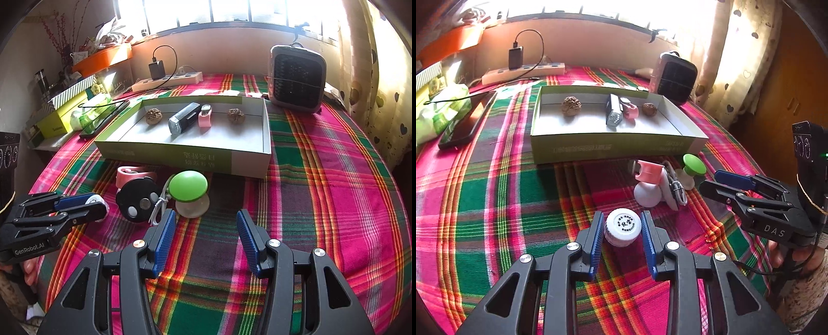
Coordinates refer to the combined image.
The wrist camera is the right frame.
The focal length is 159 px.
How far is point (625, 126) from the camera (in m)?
0.236
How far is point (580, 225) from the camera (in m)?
0.123
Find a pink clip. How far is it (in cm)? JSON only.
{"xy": [649, 171], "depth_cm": 13.3}
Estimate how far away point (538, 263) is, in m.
0.066
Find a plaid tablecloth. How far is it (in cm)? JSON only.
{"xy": [506, 206], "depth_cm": 11.1}
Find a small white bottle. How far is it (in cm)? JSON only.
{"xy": [622, 227], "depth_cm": 11.1}
